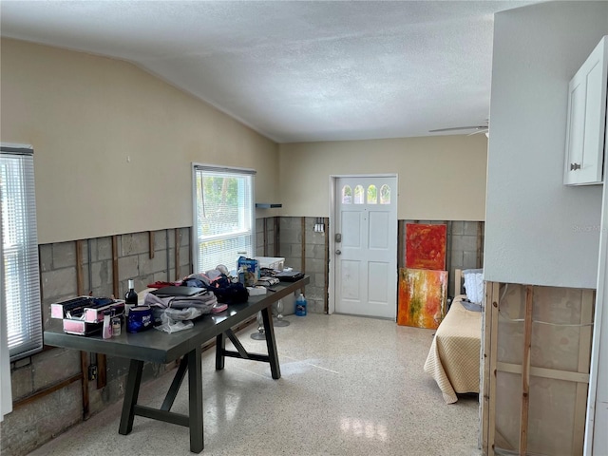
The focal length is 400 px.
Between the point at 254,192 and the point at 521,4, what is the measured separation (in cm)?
351

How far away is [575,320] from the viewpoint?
7.70ft

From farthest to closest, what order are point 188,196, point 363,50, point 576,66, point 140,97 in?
point 188,196
point 140,97
point 363,50
point 576,66

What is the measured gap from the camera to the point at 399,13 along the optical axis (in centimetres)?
219

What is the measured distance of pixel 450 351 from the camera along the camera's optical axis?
3.30 m

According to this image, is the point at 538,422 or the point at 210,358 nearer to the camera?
the point at 538,422

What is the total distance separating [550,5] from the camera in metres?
2.21

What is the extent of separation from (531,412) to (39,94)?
3.62m

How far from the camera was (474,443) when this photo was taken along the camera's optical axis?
8.75 feet

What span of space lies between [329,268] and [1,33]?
4.31 m

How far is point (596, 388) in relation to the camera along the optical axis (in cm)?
181

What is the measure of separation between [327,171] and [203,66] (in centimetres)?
271

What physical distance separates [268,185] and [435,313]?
2.73 m

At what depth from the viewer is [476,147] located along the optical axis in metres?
4.88

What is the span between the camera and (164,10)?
213 cm

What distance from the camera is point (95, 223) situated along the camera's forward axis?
2926 mm

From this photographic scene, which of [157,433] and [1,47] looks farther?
[157,433]

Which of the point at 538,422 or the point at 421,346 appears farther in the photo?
the point at 421,346

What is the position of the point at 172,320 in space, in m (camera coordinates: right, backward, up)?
(-0.79, -2.42, -0.55)

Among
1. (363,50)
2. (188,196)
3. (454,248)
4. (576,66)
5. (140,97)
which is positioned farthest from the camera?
(454,248)

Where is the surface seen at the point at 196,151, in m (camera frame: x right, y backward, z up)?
(-1.07, -4.01, 0.76)

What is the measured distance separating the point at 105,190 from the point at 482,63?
2.87 meters

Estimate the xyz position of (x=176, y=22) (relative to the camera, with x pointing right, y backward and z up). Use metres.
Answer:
(-0.72, -2.28, 1.16)
